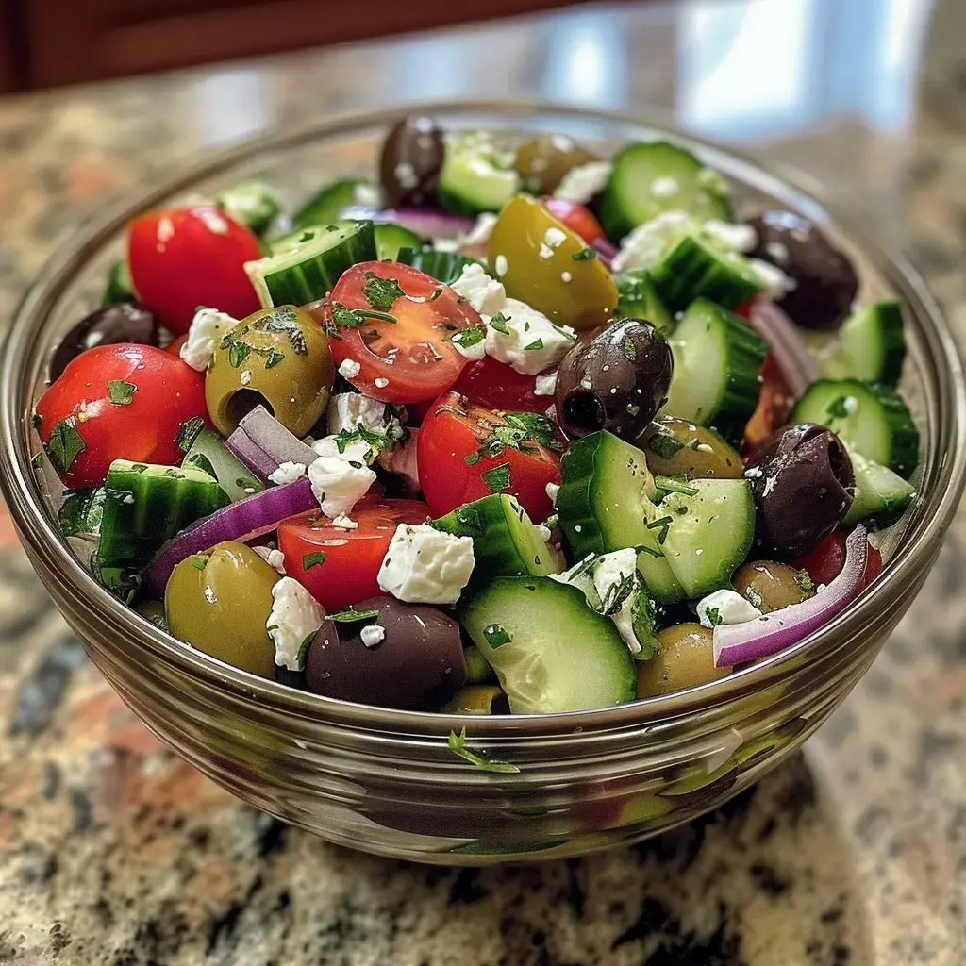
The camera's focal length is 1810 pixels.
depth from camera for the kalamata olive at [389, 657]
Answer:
Approximately 29.2 centimetres.
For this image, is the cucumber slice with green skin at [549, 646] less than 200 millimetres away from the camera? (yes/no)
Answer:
No
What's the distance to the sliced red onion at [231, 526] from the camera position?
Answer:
The camera is 31.5 centimetres from the sliced red onion at [231, 526].
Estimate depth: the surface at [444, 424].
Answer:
About 31.5 centimetres.
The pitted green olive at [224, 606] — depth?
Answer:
30.1 centimetres, roughly.
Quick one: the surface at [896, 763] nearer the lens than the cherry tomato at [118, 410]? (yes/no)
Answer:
No
